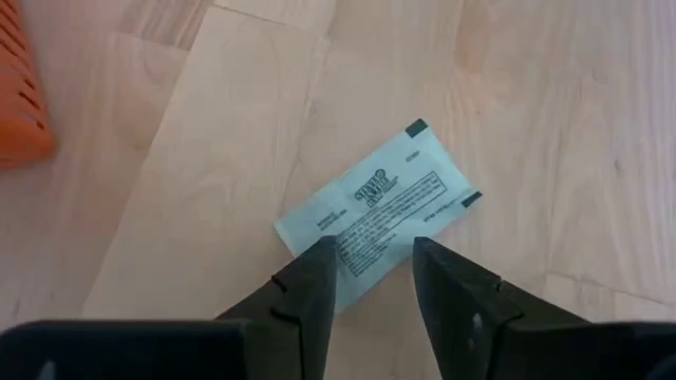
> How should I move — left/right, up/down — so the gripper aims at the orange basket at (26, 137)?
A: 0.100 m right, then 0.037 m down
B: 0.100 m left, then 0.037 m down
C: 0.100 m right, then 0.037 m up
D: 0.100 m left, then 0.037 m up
D
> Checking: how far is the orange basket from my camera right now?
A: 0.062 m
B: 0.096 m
B
